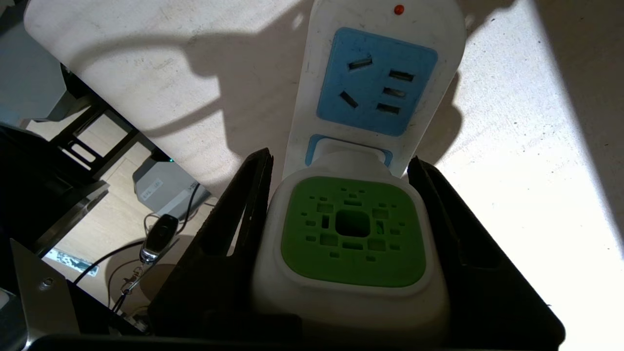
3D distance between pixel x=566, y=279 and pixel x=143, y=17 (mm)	278
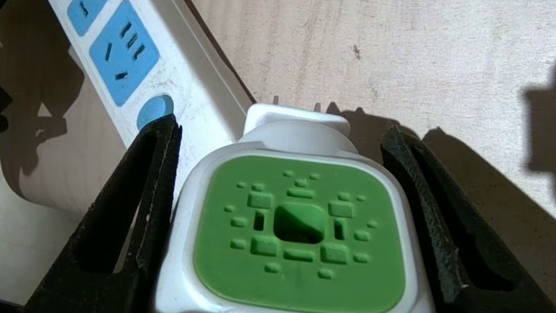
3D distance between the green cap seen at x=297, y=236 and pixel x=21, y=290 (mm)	2836
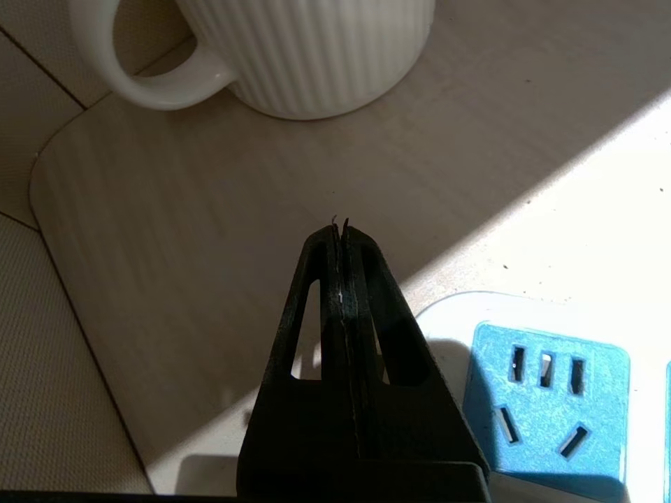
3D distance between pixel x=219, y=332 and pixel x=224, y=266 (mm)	28
